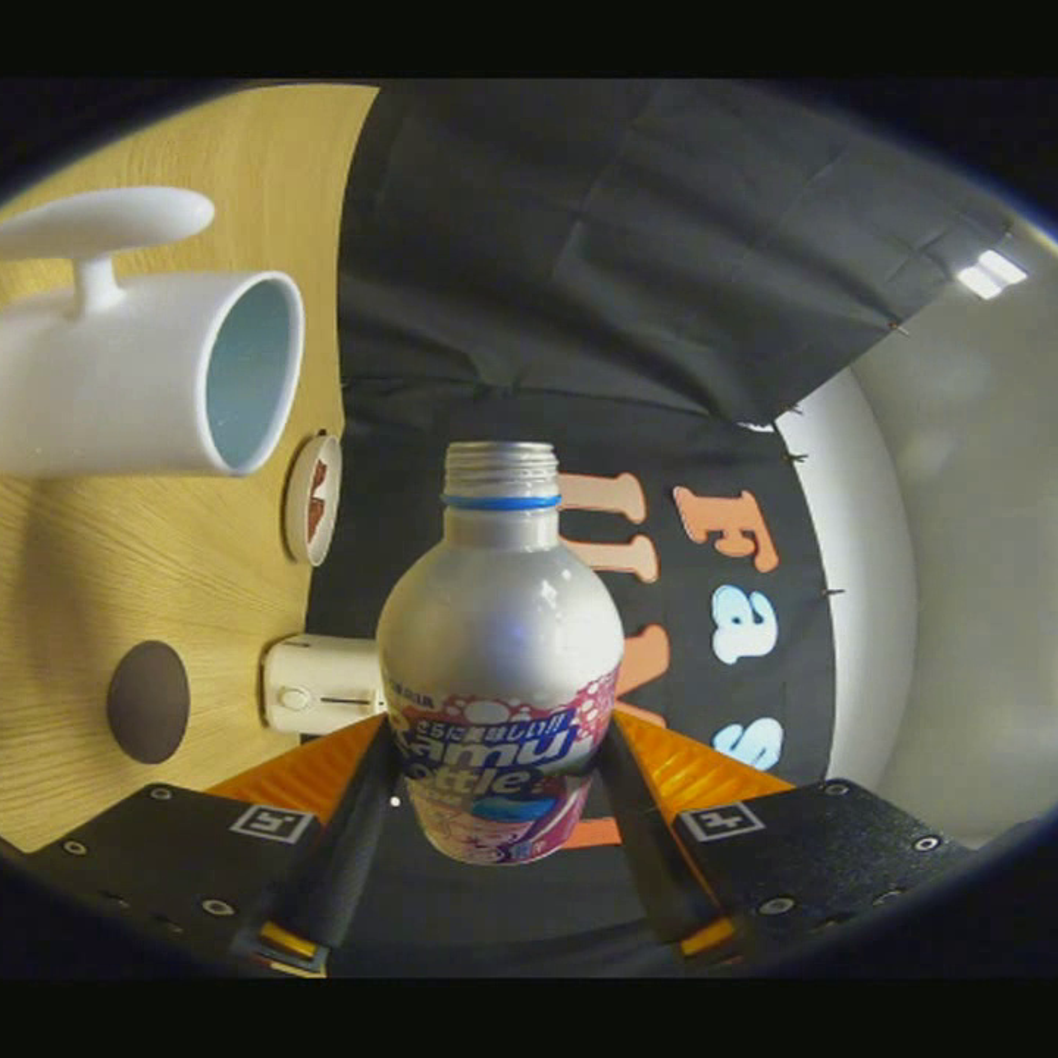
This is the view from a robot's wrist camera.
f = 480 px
- Does the dark brown round coaster at column 150, row 695 appear somewhere other than left of the photo's centre?
(A) no (B) yes
- (A)
- A vertical line starts at the photo's centre and slides sideways. To cross the dark brown round coaster at column 150, row 695 before reaching a side edge, which way should it slide, left or right?
(A) right (B) left
- (B)
